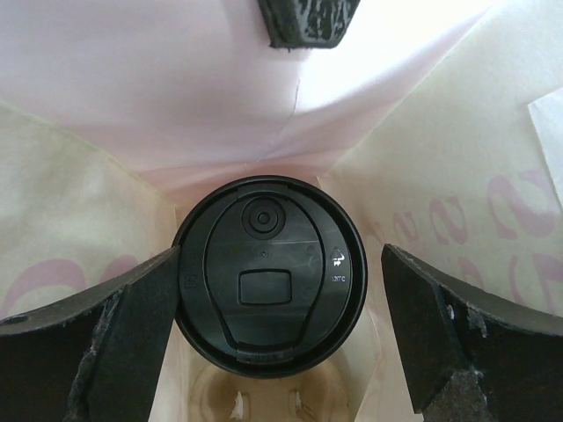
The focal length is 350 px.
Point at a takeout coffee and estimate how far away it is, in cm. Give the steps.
Position in the image: (268, 272)
Edges: (267, 177), (274, 376)
Apparent span = √((274 − 267)² + (376 − 177)²) = 199 px
True span ≈ 7.9 cm
Depth = focal length × true span / apparent span = 350 × 7.9 / 199 = 13.9 cm
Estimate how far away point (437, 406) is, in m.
0.097
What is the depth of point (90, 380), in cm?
7.9
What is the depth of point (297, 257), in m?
0.140
